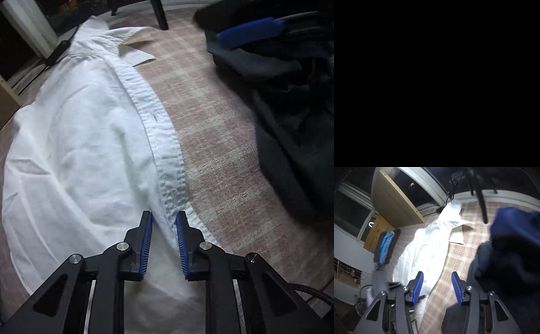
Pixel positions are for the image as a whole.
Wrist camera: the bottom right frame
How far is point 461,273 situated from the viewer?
0.194 m

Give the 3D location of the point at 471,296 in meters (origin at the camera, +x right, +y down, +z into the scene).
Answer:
(0.034, 0.043, 0.063)

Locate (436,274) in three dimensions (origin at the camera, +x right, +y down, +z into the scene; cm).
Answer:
(-0.2, 6.7, 24.0)

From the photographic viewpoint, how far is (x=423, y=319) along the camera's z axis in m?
0.196

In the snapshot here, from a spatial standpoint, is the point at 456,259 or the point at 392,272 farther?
the point at 392,272

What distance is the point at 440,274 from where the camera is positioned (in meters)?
0.230

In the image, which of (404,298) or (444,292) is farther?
(444,292)

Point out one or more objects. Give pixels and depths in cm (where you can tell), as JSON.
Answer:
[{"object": "rug", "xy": [462, 250], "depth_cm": 21.7}, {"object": "navy garment", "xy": [514, 243]}, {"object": "wooden board", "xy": [395, 199], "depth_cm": 28.7}]

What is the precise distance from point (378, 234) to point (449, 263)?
33.04 inches

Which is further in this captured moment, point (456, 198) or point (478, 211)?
point (456, 198)

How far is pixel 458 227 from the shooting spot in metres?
0.261

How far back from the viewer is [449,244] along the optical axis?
0.257 m

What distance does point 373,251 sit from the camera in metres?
0.671

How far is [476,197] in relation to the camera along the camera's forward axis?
0.842 feet

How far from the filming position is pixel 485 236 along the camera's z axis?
18.5 centimetres

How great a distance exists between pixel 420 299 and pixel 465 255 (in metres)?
0.194

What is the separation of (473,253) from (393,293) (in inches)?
7.68

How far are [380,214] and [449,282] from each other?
929 mm
